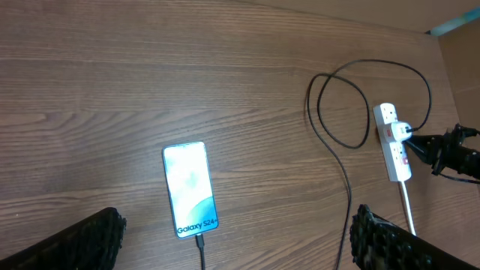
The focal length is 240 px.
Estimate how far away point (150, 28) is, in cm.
46.1
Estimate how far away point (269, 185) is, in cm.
49.8
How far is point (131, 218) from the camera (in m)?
0.392
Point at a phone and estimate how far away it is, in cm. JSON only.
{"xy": [187, 172], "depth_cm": 43.1}
